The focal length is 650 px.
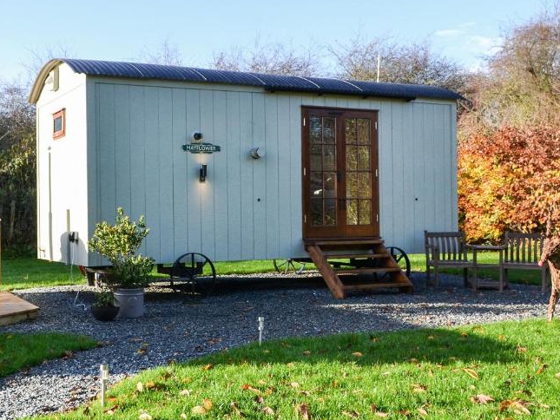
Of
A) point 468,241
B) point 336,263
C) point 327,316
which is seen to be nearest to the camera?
point 327,316

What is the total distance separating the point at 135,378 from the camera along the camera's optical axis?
155 inches

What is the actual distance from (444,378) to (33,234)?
438 inches

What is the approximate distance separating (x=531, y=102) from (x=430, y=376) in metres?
18.3

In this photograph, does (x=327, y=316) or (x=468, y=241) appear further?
(x=468, y=241)

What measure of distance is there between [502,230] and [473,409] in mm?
11401

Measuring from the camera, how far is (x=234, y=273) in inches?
440

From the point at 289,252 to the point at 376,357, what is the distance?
13.5 ft

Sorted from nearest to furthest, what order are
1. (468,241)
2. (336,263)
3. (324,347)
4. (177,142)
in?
1. (324,347)
2. (177,142)
3. (336,263)
4. (468,241)

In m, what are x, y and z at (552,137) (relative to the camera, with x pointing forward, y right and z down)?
(14.02, 5.68, -1.53)

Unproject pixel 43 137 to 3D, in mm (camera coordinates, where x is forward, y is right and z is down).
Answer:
(8924, -3356, -1031)

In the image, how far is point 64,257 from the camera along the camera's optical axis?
26.7 ft

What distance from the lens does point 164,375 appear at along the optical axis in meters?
3.98

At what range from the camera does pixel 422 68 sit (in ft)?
80.3

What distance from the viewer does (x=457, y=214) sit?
9476mm

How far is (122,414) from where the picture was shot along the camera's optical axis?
319 centimetres

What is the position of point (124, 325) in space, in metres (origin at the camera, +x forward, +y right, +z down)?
(6.04, -1.47, 1.10)

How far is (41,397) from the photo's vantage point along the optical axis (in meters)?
3.63

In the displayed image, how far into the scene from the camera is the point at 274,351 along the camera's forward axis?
4693mm

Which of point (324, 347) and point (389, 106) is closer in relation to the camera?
point (324, 347)

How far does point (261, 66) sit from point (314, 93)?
14.5 metres

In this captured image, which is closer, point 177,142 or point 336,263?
point 177,142

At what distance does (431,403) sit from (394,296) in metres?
4.78
